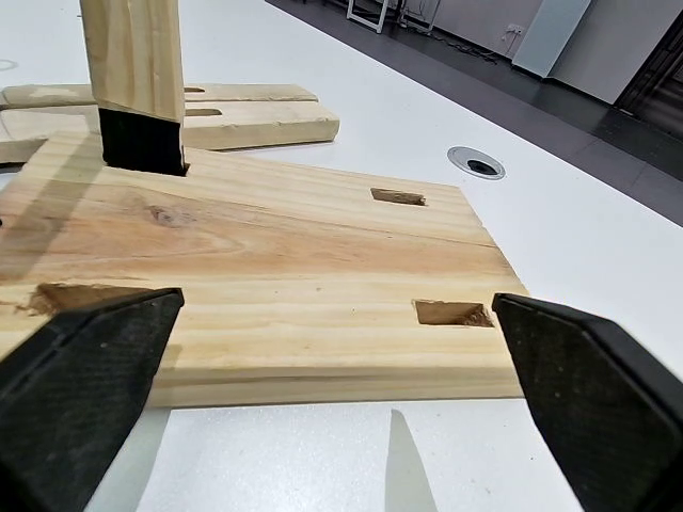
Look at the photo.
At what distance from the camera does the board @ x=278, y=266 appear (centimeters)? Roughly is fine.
14 cm.

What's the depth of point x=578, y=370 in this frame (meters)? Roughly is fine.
It's about 0.06 m away.

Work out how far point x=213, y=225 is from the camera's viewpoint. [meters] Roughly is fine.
It's about 0.14 m away.

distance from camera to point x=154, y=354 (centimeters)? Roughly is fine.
It's roughly 8 cm from the lens.

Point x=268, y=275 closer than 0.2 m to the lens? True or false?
True

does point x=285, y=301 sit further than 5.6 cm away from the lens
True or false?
True

